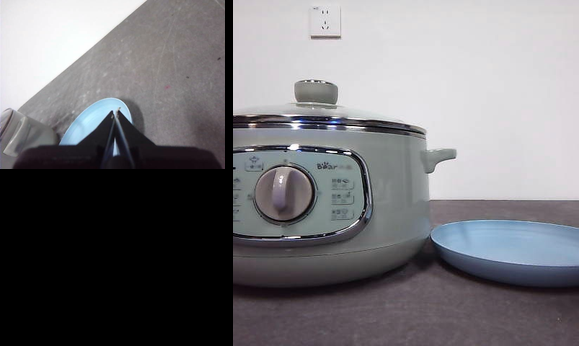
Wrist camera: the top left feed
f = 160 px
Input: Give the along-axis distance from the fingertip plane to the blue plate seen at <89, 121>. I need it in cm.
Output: 19.6 cm
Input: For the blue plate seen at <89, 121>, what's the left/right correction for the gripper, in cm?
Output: left: 5.9 cm
